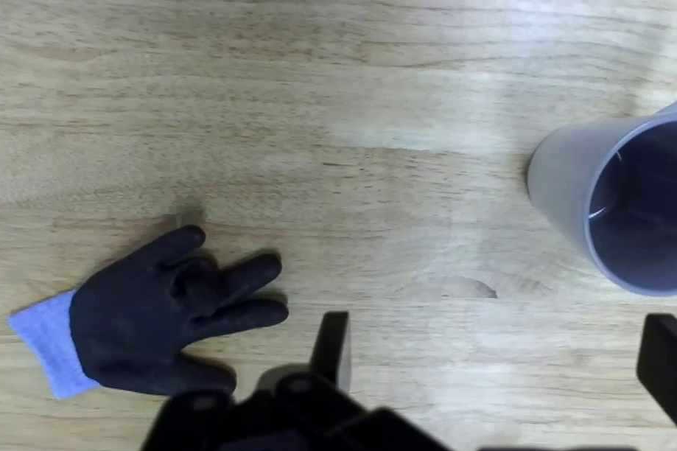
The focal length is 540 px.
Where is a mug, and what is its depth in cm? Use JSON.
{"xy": [647, 185], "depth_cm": 33.0}
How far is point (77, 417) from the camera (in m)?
0.409
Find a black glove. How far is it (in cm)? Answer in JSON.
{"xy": [160, 303], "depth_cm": 36.4}
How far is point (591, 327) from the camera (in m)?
0.399
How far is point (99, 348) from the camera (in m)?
0.376
